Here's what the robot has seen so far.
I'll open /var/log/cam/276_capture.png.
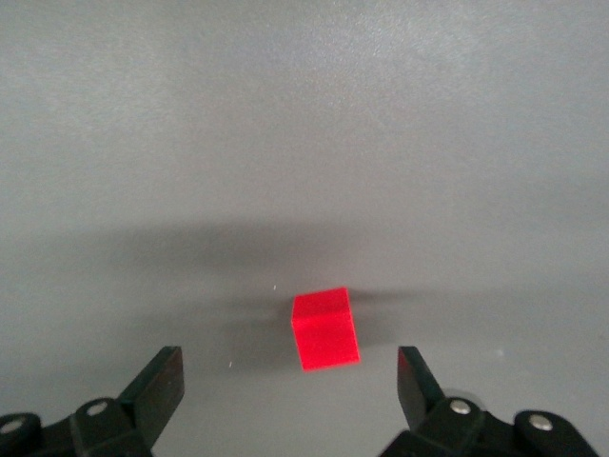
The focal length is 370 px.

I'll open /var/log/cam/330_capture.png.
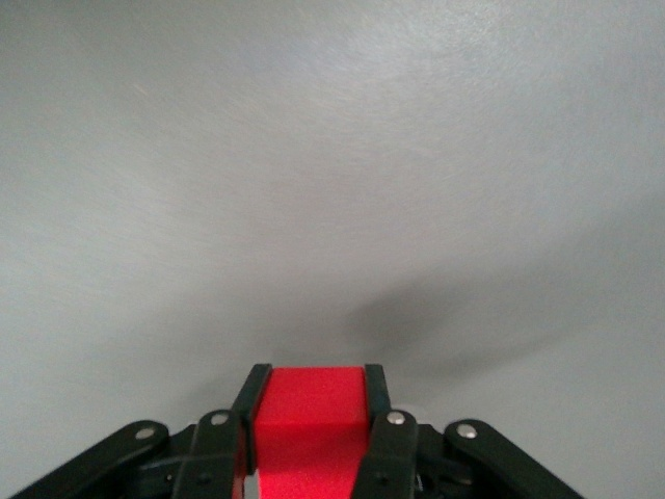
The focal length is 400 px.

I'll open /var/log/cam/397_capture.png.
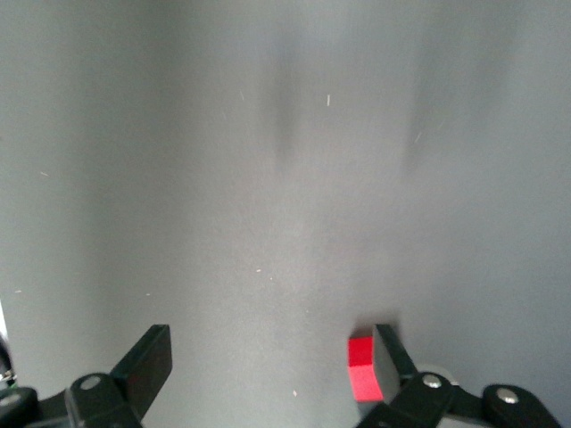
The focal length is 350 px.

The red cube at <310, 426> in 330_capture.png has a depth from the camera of 11.6 cm.
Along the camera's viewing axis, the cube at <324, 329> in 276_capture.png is 20.5 cm out.
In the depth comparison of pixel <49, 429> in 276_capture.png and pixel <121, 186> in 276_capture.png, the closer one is pixel <49, 429> in 276_capture.png.
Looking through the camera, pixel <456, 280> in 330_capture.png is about 20.0 cm away.
